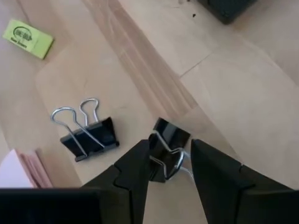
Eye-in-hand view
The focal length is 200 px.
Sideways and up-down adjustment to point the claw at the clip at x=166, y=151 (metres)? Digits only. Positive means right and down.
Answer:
[-0.001, 0.007]
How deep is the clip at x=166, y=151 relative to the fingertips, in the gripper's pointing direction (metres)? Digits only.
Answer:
0.007
